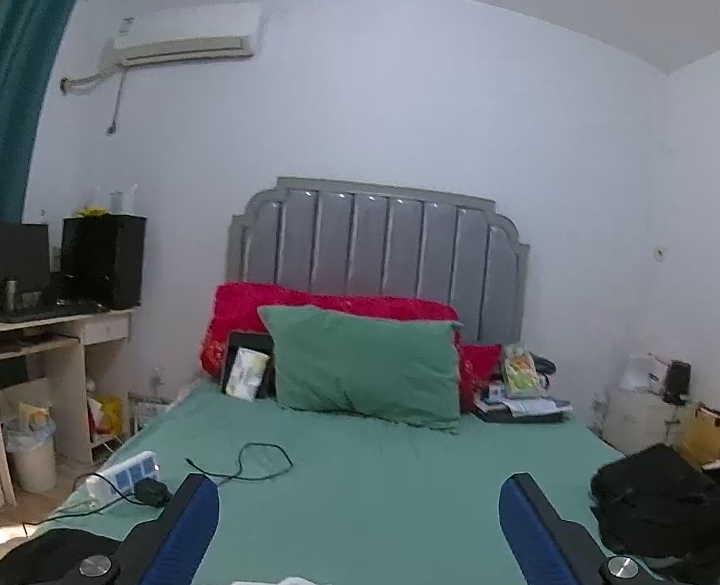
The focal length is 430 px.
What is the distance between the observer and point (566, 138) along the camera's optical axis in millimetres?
2127

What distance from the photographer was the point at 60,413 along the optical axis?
157.9 centimetres

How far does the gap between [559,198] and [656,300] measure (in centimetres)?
88.7

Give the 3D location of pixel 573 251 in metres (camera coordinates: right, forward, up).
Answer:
(1.136, 2.146, 0.254)

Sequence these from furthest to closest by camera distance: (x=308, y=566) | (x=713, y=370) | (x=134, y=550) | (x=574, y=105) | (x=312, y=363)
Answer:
(x=574, y=105)
(x=713, y=370)
(x=312, y=363)
(x=308, y=566)
(x=134, y=550)

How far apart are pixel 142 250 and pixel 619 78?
2884mm

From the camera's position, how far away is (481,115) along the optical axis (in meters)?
2.102

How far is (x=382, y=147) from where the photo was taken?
208.4cm

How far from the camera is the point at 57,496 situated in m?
1.284

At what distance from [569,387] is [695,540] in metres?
1.750

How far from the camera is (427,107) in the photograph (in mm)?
2088

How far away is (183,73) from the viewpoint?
2034 millimetres

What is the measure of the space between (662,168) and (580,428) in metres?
1.857

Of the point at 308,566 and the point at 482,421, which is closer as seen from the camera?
the point at 308,566

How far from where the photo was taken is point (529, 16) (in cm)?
211.1

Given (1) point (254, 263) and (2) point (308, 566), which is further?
(1) point (254, 263)

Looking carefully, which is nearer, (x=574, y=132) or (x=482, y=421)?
(x=482, y=421)

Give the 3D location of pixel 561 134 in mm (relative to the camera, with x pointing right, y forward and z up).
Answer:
(1091, 2124, 906)

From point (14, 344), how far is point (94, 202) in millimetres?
859

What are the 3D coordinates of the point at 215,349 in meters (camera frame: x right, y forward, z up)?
(-0.539, 1.562, -0.204)

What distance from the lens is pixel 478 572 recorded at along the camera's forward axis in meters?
0.598

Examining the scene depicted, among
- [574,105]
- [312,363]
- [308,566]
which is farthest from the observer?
[574,105]

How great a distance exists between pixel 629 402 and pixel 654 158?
1496 mm
